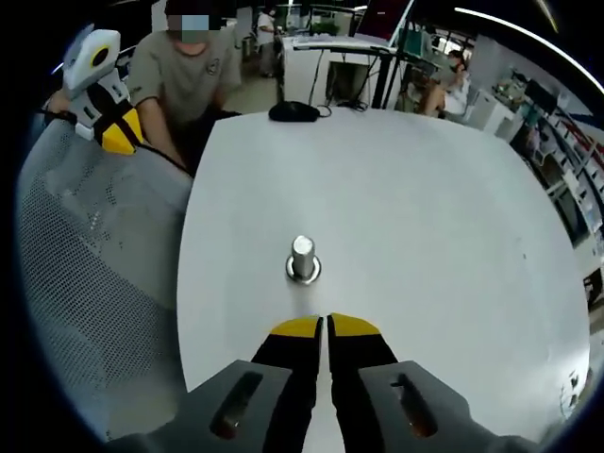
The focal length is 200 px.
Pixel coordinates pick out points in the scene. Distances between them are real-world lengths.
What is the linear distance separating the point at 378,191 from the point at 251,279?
222 millimetres

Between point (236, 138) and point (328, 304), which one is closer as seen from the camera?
point (328, 304)

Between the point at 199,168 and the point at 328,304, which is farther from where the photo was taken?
the point at 199,168

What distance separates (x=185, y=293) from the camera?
0.20m

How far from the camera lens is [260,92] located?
8.038 ft

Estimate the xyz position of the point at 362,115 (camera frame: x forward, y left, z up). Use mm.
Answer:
(435, -121, 279)

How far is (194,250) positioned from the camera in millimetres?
226

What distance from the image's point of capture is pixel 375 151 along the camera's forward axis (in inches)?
13.79

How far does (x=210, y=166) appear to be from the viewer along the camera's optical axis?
313 millimetres

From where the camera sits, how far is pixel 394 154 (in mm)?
352

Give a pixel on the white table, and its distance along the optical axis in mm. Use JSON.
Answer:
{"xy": [425, 236], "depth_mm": 255}

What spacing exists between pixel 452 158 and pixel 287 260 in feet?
1.46

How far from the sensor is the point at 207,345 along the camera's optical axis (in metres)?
0.17

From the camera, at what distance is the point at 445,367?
0.514 ft

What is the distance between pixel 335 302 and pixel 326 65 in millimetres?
2256

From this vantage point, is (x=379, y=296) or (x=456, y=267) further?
(x=456, y=267)

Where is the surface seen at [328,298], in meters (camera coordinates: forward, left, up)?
(0.207, -0.015, -0.078)

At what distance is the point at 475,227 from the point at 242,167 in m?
0.42
